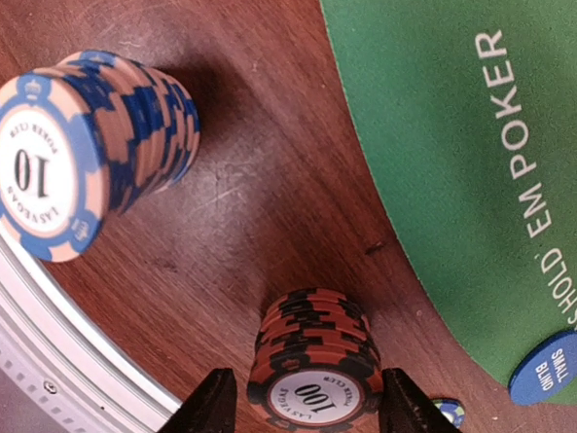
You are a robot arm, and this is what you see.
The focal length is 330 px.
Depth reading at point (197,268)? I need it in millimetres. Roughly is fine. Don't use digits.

One hundred eleven millimetres

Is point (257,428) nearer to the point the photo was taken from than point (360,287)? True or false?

False

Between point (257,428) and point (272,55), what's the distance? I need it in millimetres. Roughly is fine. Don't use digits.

One hundred sixty-three millimetres

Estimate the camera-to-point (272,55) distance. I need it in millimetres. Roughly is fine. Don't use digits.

Eighty-five millimetres

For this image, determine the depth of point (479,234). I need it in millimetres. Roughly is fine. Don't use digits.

Ninety-six millimetres

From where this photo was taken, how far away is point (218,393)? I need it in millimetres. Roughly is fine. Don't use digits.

Eighty-two millimetres

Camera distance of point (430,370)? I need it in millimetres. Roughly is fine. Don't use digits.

One hundred twenty-one millimetres

